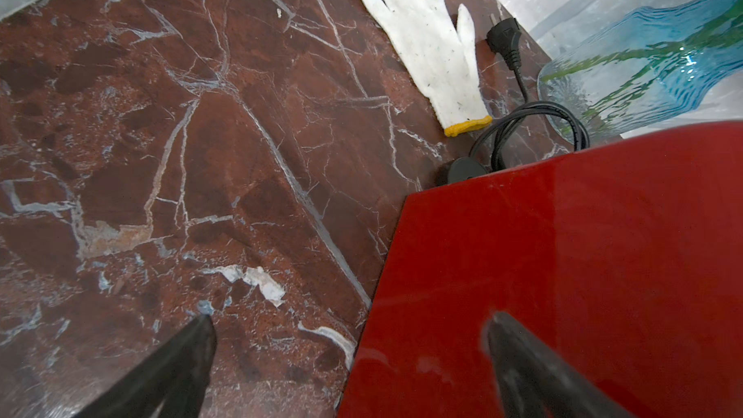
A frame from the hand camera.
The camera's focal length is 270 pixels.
**Question:** To slide the red machine at (595, 242) to the nearest side edge of the photo, which way should it move, left or right?
**Answer:** right

**Question:** If the image centre were the origin and the x-axis pointed right, would the red machine at (595, 242)'s x value be negative or positive?
**Answer:** positive

